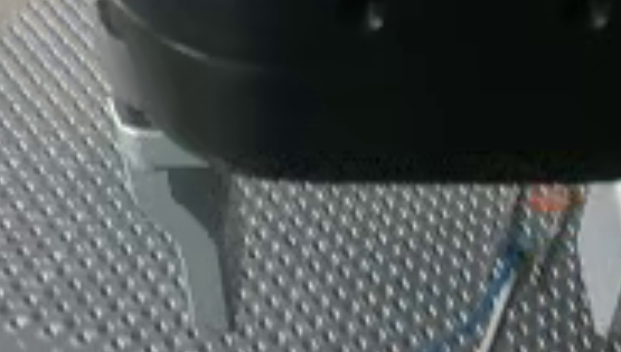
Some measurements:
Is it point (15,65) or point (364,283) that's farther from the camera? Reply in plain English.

Point (15,65) is the more distant one.

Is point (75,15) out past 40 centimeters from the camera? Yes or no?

yes

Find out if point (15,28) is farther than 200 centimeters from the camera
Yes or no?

no

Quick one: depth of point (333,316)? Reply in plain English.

Roughly 63.3 centimeters.

